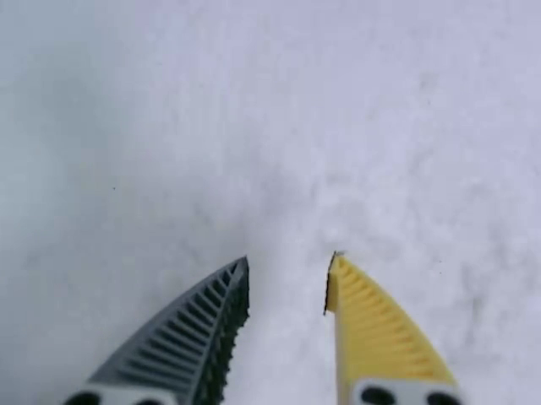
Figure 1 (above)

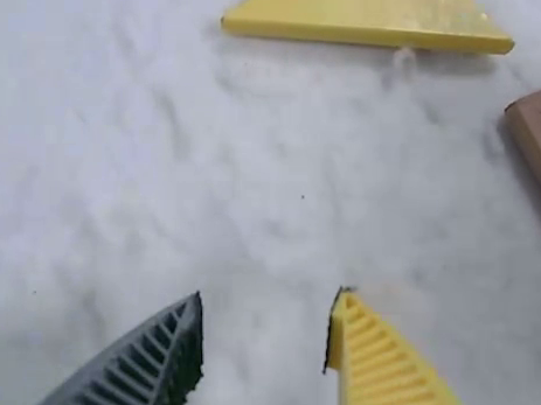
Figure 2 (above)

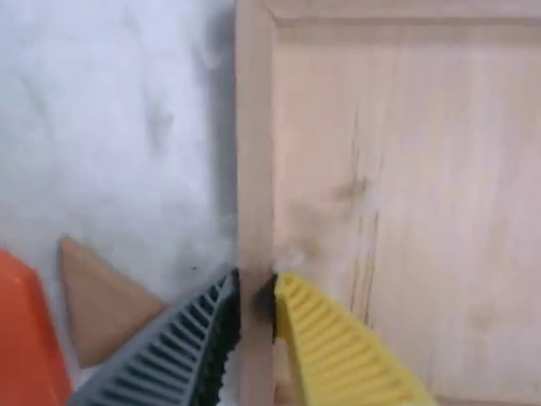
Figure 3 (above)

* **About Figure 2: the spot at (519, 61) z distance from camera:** 167 mm.
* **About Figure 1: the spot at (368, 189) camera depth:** 165 mm.
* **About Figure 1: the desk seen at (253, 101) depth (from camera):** 171 mm.
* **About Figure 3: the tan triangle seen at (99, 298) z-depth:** 120 mm.
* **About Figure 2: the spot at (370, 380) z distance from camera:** 105 mm.
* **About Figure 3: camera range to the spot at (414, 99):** 115 mm.
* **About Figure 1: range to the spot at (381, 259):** 162 mm.
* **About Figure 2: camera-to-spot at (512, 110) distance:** 163 mm.
